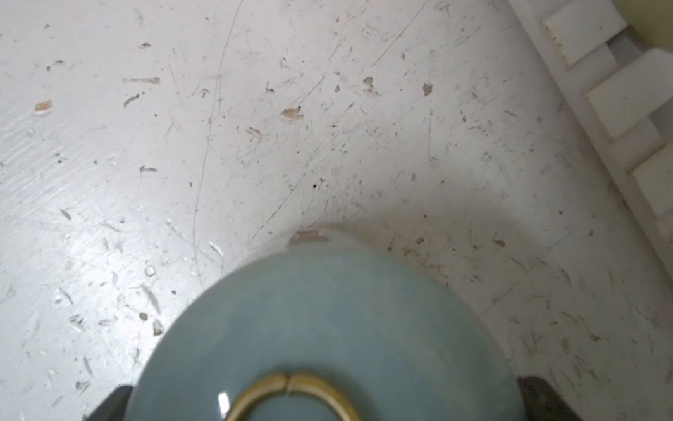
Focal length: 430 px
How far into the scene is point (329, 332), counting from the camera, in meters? 0.073 meters
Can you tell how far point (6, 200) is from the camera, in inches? 6.1 inches
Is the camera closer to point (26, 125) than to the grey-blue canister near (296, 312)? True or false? false
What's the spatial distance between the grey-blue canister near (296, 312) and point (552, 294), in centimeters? 14.4 centimeters
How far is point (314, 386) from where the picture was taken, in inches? 2.7 inches
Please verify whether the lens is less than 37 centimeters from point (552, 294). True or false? true
